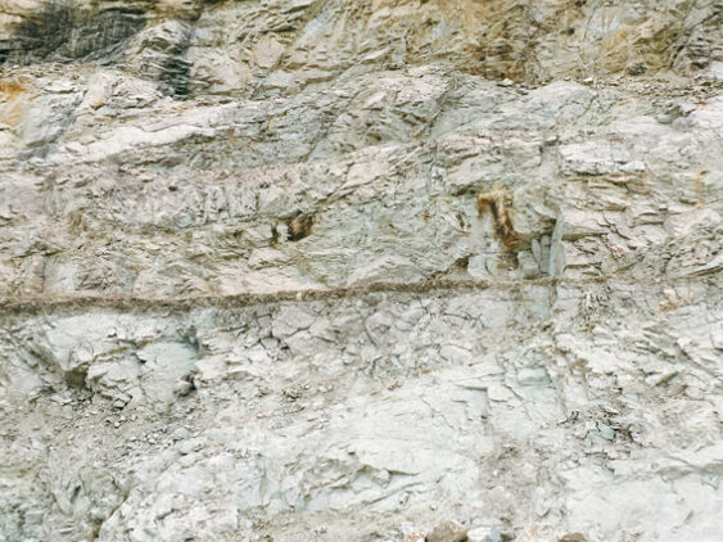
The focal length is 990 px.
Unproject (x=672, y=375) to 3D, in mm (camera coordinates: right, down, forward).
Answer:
(3424, 1155, 10743)

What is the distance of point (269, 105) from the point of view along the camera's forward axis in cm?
1599

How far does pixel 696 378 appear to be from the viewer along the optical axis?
10648 millimetres

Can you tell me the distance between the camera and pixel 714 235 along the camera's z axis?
12.8m

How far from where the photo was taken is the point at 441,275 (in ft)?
44.4

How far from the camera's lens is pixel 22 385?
40.3 feet

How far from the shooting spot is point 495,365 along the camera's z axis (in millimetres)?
11392

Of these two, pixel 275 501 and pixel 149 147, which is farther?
pixel 149 147

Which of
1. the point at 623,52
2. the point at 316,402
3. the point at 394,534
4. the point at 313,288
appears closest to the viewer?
the point at 394,534

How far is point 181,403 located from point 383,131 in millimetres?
5691

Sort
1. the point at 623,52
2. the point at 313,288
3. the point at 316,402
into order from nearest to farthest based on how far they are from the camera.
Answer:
the point at 316,402
the point at 313,288
the point at 623,52

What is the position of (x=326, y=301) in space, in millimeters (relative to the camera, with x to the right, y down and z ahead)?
(-436, 385, 12774)

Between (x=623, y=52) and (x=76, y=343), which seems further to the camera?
(x=623, y=52)

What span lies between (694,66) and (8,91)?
11149 millimetres

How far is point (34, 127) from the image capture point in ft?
52.1

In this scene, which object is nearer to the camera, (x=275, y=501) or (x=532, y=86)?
(x=275, y=501)

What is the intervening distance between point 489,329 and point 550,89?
518 cm

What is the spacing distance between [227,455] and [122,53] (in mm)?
8976

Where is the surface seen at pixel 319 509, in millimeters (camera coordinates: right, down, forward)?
(-420, 2401, 10105)

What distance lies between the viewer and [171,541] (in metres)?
10.0

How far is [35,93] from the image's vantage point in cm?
1633

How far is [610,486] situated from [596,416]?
35.1 inches

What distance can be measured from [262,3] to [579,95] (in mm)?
6055
